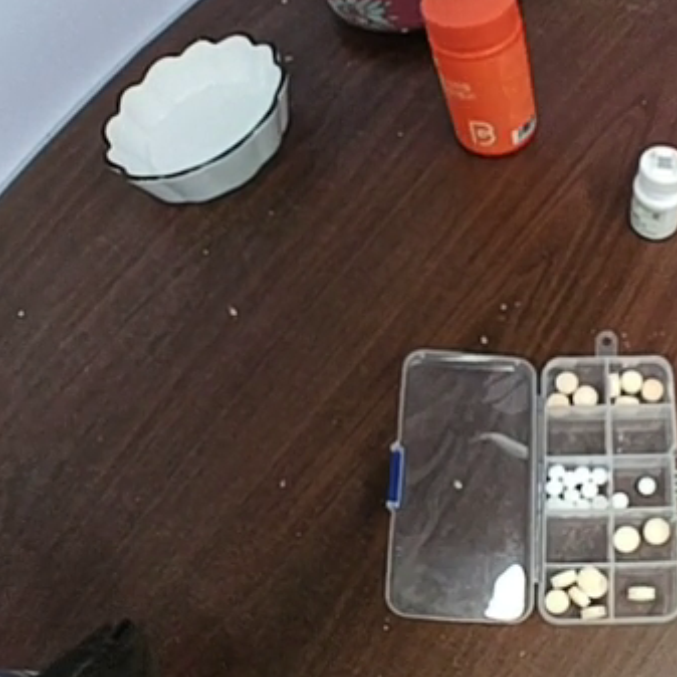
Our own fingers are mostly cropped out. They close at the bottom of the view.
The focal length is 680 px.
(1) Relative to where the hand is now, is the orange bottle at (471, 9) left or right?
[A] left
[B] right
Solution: B
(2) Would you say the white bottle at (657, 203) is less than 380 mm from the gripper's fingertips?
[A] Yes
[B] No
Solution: A
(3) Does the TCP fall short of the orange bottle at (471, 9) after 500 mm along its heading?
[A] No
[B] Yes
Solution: A
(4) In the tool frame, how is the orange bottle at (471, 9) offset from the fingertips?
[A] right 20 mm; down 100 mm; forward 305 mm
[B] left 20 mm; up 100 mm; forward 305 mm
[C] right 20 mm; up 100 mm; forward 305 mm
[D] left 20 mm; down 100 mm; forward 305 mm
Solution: C
